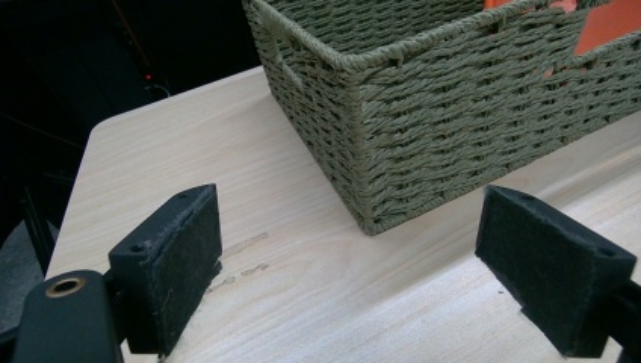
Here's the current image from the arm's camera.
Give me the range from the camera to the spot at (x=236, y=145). About 33.9 centimeters
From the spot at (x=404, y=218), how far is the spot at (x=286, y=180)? About 10.8 centimeters
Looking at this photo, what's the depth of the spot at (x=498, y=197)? About 8.9 centimeters
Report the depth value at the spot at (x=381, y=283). About 19.8 centimeters
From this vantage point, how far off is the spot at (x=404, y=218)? About 22.3 centimeters
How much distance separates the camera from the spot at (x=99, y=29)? About 100.7 centimeters
